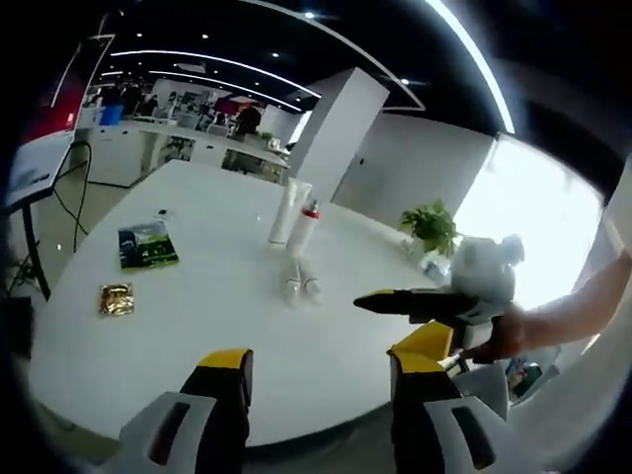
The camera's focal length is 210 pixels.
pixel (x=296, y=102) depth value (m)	4.610
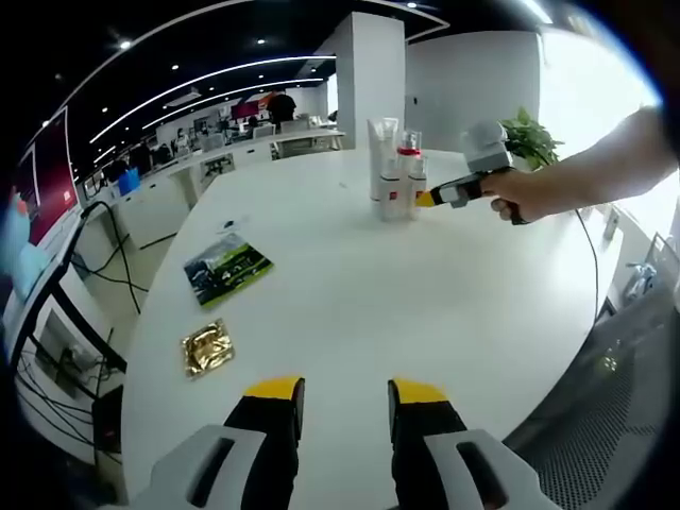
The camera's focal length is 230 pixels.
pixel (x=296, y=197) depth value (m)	0.513
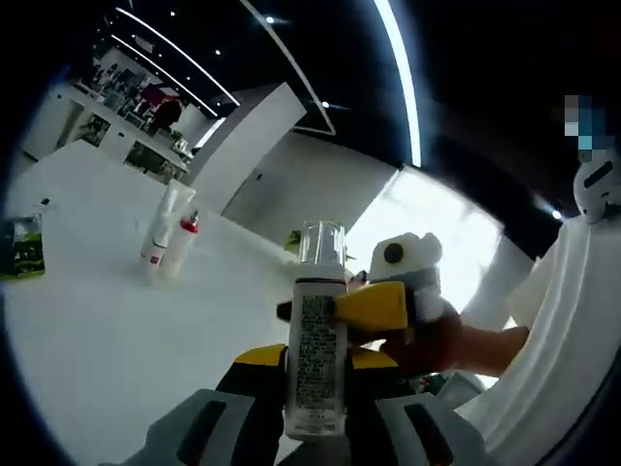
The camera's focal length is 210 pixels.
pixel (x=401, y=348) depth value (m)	0.186
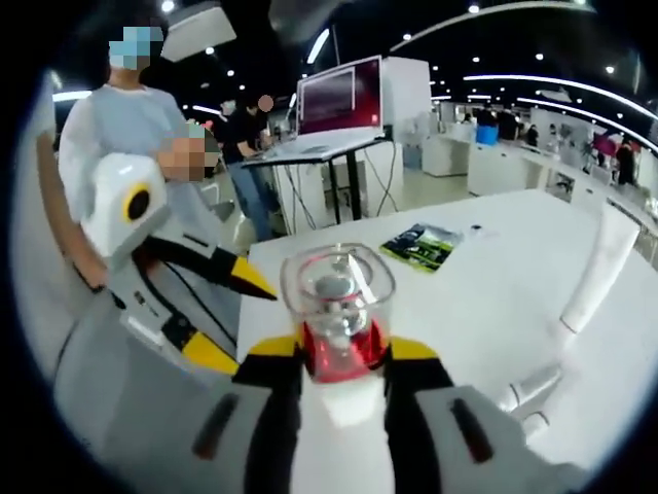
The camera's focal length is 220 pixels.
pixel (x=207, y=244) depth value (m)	0.161
